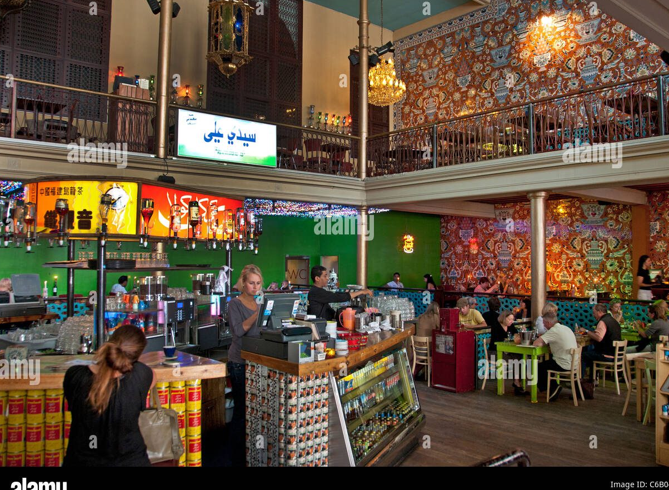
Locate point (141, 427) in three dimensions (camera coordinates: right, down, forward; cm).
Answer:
(-108, 102, 272)

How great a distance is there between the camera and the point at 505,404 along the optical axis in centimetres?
668

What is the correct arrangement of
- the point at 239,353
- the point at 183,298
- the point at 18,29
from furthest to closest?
the point at 18,29, the point at 183,298, the point at 239,353

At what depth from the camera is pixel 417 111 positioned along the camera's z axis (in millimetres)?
15749

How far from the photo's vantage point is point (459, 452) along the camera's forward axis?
16.0 ft

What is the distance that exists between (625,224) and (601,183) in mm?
4791

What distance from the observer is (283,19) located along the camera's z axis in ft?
45.0

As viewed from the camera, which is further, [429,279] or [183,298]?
[429,279]

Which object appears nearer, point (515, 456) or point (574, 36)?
point (515, 456)

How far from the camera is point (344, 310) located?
5.11m

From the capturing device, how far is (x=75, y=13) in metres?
10.8

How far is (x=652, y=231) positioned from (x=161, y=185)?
11213 mm

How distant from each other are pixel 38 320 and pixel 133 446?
660 cm

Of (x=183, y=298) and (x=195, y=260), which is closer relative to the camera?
(x=183, y=298)

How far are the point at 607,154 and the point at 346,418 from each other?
664 cm

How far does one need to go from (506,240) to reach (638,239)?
3700mm

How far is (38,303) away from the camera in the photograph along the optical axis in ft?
26.7

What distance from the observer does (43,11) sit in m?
10.5

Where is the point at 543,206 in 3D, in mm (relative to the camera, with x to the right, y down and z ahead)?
(3997, -728, 9247)

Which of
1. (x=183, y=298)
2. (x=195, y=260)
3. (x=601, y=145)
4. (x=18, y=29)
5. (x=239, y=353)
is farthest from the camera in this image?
(x=195, y=260)

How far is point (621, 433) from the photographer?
216 inches

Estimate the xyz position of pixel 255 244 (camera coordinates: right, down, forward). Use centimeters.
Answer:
(-132, -1, 815)

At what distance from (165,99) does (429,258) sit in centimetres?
992
